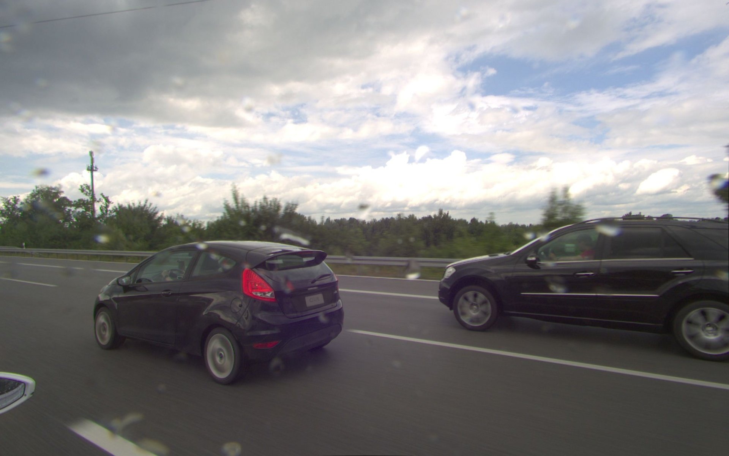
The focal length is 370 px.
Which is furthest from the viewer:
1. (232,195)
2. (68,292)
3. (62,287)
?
(232,195)

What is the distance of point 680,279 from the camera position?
4698 mm

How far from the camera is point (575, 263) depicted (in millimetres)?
5365

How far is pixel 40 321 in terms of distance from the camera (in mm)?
6832

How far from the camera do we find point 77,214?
5844 centimetres

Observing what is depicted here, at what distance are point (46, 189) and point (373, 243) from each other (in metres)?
88.8

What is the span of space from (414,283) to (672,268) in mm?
8160

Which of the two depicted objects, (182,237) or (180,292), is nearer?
(180,292)

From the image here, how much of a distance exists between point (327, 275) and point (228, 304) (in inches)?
48.5

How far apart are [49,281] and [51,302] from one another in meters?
5.73

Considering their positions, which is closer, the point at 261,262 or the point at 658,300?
the point at 261,262

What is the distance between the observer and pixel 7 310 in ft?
26.1

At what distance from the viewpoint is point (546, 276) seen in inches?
219

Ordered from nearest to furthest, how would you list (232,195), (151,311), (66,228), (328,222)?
1. (151,311)
2. (232,195)
3. (328,222)
4. (66,228)

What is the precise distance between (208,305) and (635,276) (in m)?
5.34

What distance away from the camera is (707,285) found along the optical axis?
15.1ft

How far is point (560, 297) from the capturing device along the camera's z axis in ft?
17.9

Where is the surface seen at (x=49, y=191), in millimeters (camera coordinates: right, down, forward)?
(-59223, -7870, 69896)

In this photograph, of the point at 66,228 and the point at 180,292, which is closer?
the point at 180,292

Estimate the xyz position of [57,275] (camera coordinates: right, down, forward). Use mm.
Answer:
(-12894, 1616, 15620)

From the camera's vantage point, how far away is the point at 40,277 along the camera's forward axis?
14.6 meters

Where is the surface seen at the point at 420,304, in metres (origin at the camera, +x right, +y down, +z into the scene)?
(1.29, 1.55, 8.58)

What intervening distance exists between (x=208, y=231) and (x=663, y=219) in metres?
30.7
